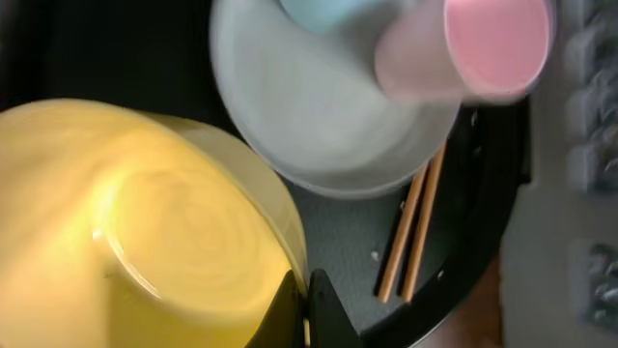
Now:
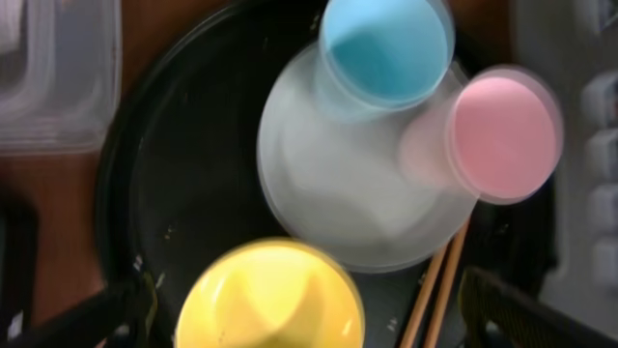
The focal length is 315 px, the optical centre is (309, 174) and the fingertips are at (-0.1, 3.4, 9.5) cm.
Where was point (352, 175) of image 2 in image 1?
[322, 91]
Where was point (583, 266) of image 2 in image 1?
[556, 175]
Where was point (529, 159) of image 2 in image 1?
[522, 50]
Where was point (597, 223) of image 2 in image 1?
[571, 133]
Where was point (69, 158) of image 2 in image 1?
out of view
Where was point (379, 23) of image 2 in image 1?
out of view
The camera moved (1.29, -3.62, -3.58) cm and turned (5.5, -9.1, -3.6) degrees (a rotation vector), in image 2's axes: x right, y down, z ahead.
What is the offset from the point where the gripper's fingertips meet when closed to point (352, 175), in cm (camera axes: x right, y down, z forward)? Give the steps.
Same point in image 1: (322, 91)
Lens distortion: small
Corrected for the turn = (322, 91) rotated by (-5.5, 9.1, 3.6) degrees = (376, 124)
Parallax in y = 124 - 175 = -51 px
Pixels from centre = 124 - 174 = -50 px
Depth = (focal length * move down - pixels from centre * move ahead) / parallax = (315 * (-3.62) - (-50) * (-3.58)) / (-51) = (-1140.3 - 179) / (-51) = -1319.3 / (-51) = 25.9 cm
Right of the camera = (x - centre x) * depth / focal length = (352 - 309) * 25.9 / 315 = 3.5 cm
Down from the camera = (y - centre y) * depth / focal length = (175 - 174) * 25.9 / 315 = 0.1 cm
From the fingertips = (right, down, depth) - fingertips = (3.5, 0.1, 25.9) - (-0.1, 3.4, 9.5) = (3.6, -3.3, 16.4) cm
Between the fingers? no
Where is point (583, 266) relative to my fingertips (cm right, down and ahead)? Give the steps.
Same point in image 1: (556, 175)
Lens distortion: small
Corrected for the turn = (556, 175) rotated by (-5.5, 9.1, 3.6) degrees = (650, 228)
Parallax in x = 650 - 583 = 67 px
Pixels from centre = 650 - 309 = 341 px
Depth = (focal length * move right - pixels from centre * move ahead) / parallax = (315 * 1.29 - 341 * (-3.58)) / 67 = (406.35 - (-1220.78)) / 67 = 1627.13 / 67 = 24.3 cm
Right of the camera ~ 21.5 cm
Down from the camera ~ 7.2 cm
From the fingertips = (right, down, depth) - fingertips = (21.5, 7.2, 24.3) - (-0.1, 3.4, 9.5) = (21.6, 3.8, 14.8) cm
Between the fingers? no
